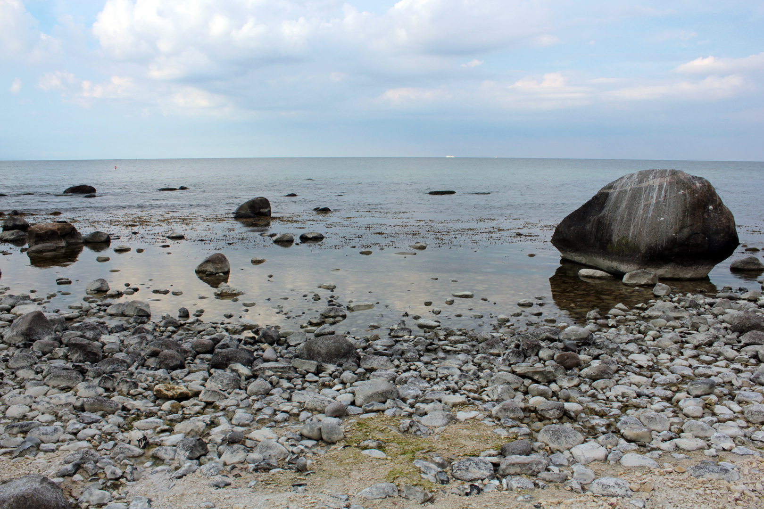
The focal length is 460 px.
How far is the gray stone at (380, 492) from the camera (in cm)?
452.3
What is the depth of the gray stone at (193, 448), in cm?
518.4
